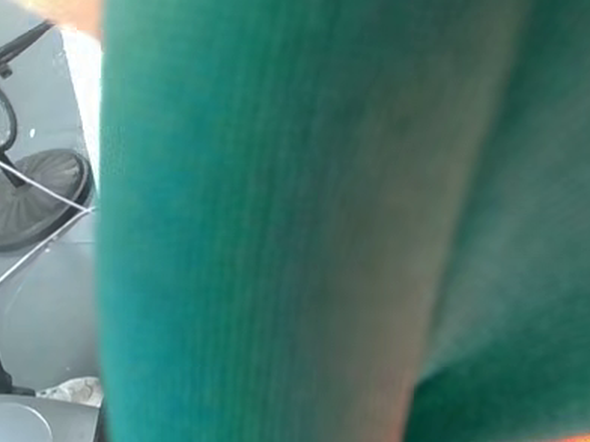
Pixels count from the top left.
Query: The point at (39,424) is further than the point at (345,262) by how much? Roughly is fine. Reply in plain English.
Result: Close to 298 millimeters.
Query: The point at (42,426) is further than the point at (477,29) by how much? Roughly is fine. Reply in plain English.
Result: Close to 296 millimeters.
Query: From this vantage point, how far off is the point at (544,179)? Roughly is fine. Reply in plain English.
Result: Maybe 60 millimeters.
Query: From the point at (140,154), how far is the point at (280,197)? Roughly is fine. Reply in plain English.
Result: Close to 12 millimeters.
Query: Depth reading at the point at (280,197)? Roughly is fine. Reply in plain English.
Result: It's about 49 millimeters away.
Query: What is the depth value of the point at (140,154)? Roughly is fine. Reply in plain English.
Result: The camera is 48 millimeters from the point at (140,154).
Query: How long would a straight line from the point at (477,29) to the point at (42,426) be? Roughly is fine. Reply in plain English.
Result: ~373 millimeters
Query: How far apart are the point at (39,424) and the point at (345,262) in real space, point to point? Roughly is fine. Reply in plain English.
Result: Straight line: 362 millimeters.
